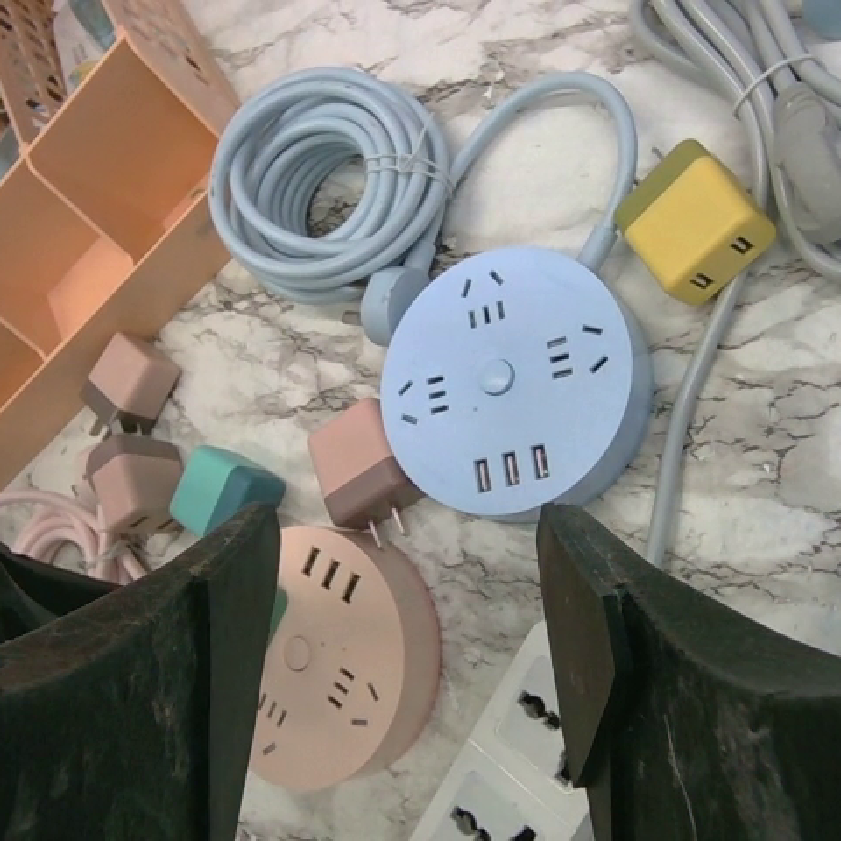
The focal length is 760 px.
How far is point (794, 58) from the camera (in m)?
0.27
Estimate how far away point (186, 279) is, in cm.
42.1
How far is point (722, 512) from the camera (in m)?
0.28
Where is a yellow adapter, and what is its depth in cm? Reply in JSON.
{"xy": [699, 232], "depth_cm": 26.2}
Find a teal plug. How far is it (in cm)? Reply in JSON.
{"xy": [225, 482], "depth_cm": 35.8}
